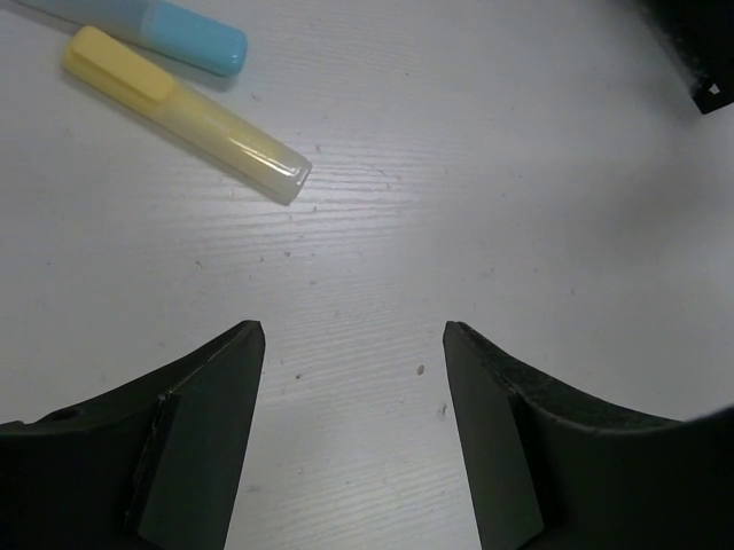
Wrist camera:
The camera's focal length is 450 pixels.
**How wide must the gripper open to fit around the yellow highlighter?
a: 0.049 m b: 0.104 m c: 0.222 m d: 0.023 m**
d

